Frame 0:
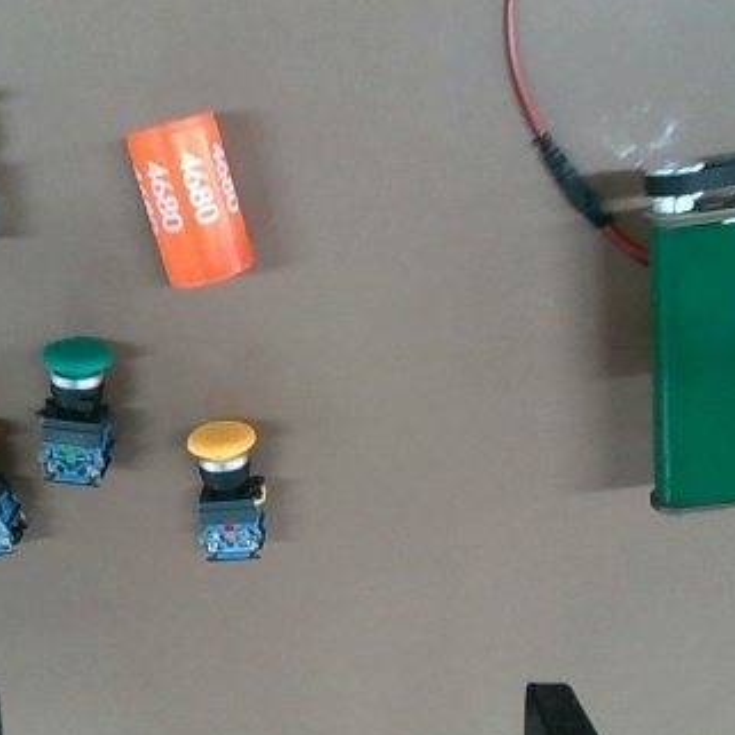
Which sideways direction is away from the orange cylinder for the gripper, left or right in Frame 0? right
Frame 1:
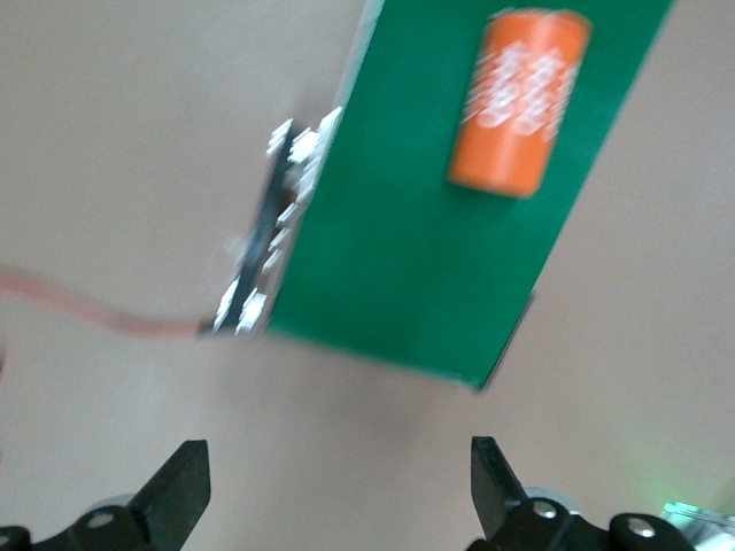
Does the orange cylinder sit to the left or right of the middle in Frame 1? right
